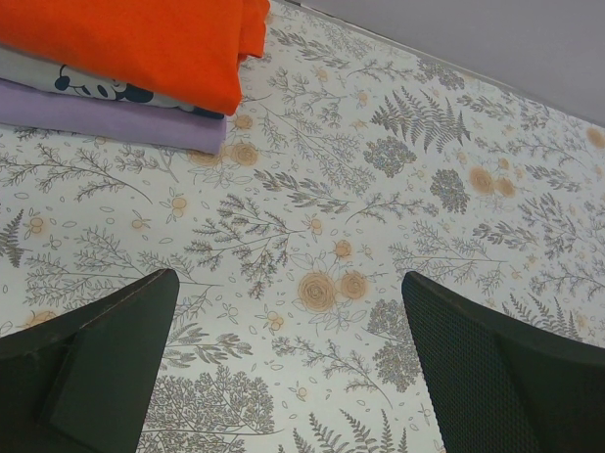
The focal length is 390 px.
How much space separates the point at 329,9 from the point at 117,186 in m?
0.389

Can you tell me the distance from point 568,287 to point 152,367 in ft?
1.792

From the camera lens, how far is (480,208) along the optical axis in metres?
0.493

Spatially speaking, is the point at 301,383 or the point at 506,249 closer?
the point at 301,383

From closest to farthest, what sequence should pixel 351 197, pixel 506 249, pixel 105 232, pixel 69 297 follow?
pixel 69 297
pixel 105 232
pixel 351 197
pixel 506 249

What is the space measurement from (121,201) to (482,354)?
1.076 ft

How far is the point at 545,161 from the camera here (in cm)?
57.4

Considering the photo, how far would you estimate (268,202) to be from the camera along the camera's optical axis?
391mm

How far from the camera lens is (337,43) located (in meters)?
0.506

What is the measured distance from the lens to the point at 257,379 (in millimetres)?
329

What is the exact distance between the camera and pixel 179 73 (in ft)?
1.042

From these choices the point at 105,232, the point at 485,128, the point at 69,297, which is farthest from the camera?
the point at 485,128

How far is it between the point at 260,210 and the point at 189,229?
0.073 meters

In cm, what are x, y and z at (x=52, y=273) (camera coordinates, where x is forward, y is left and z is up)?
(30.1, 20.2, -3.8)

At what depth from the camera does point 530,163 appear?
22.02 inches

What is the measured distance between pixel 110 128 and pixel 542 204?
0.547 m

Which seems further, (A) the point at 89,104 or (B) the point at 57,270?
(A) the point at 89,104

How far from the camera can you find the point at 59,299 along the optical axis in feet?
0.972

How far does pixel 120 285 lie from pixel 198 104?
17.0 centimetres

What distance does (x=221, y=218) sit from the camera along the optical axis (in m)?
0.367

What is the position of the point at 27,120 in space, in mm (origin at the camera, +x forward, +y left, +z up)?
(321, 236, 91)

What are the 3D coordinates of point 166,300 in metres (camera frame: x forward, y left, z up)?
(0.137, 0.049, -0.027)

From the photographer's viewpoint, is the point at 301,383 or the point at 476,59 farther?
the point at 476,59
